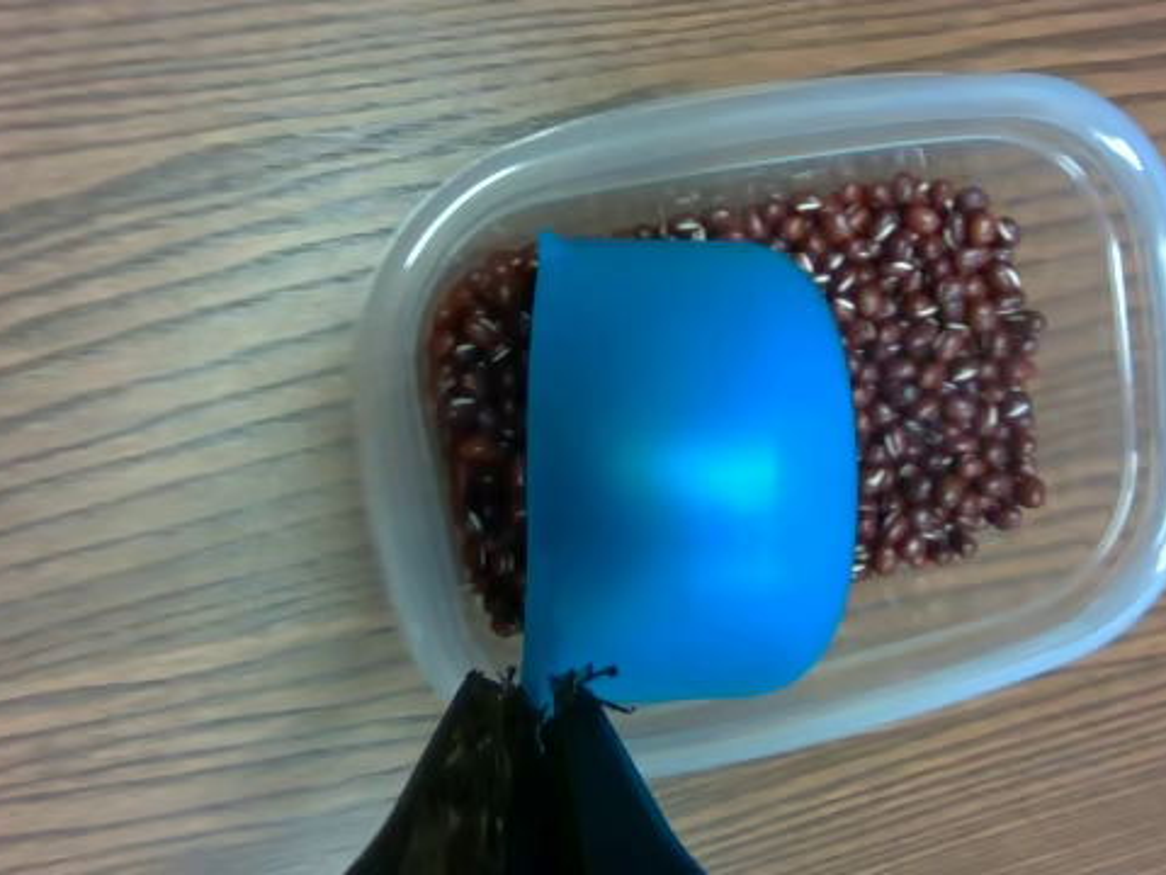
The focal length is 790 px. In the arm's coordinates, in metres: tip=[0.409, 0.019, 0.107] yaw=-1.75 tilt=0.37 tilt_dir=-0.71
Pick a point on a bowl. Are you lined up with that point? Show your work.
Bowl: at (955, 630)
Spot straight below the gripper: (478, 550)
Offset right in the picture ≈ 0.144 m
Offset up in the picture ≈ -0.039 m
Picture right, in the arm's axes = (cos(yaw), sin(yaw)) = (cos(-1.75), sin(-1.75)) = (-0.178, -0.984)
Picture up, in the arm's axes = (-sin(yaw), cos(yaw)) = (0.984, -0.178)
Move = offset right × picture right + offset up × picture up = 0.144 × (-0.178, -0.984) + (-0.039) × (0.984, -0.178) = (-0.064, -0.135) m
Target = tip + move = (0.409, 0.019) + (-0.064, -0.135) = (0.345, -0.116) m
Distance to move = √((-0.064)² + (-0.135)²) = 0.149 m
Lined up (within 0.02 m)? 0.149 ≥ 0.02, so no
